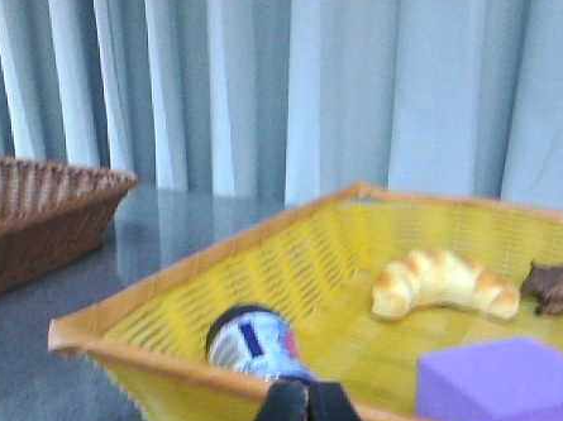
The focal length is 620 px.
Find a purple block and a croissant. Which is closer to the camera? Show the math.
Purple block: pixel (514, 391), depth ≈ 25.4 cm
Croissant: pixel (432, 277), depth ≈ 47.3 cm
Depths: 25.4 < 47.3
Answer: purple block
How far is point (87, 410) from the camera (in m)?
0.355
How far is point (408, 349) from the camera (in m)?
0.423
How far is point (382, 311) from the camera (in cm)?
45.4
